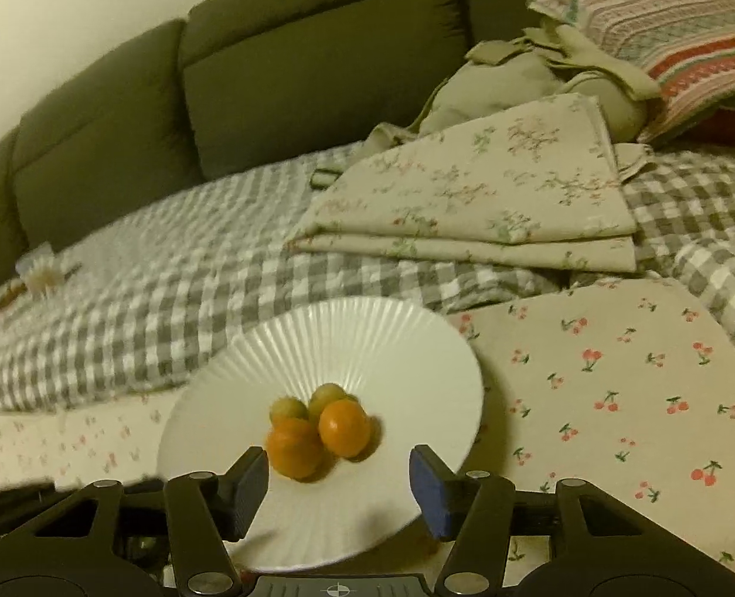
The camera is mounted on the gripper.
[request] Please report the distance between the lens and the point at <417, 99>.
[a] 18.9 inches [b] 39.0 inches [c] 27.2 inches
[reply] c
[request] Please compare the point at <471, 465> and the point at <519, 170> and say which is nearer to the camera.
[a] the point at <471, 465> [b] the point at <519, 170>
[reply] a
[request] Which object, the point at <536, 310> or the point at <379, 500>, has more distance to the camera?
[a] the point at <536, 310> [b] the point at <379, 500>
[reply] a
